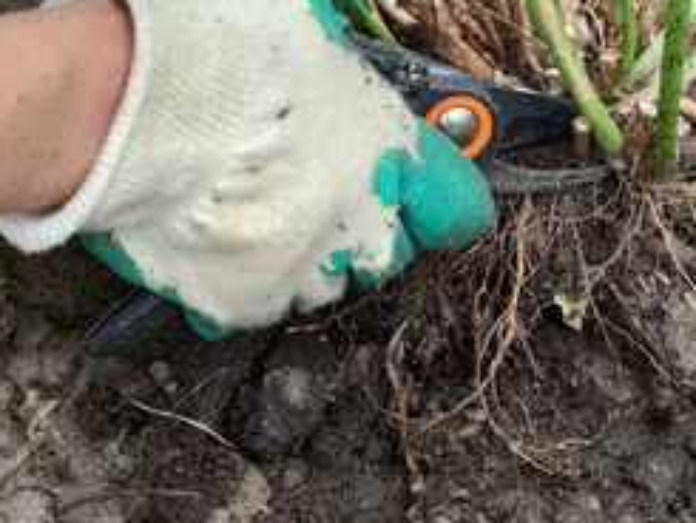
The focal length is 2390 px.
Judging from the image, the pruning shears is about 190 mm long.
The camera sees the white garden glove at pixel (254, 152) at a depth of 795 mm.
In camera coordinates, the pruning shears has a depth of 843 mm.
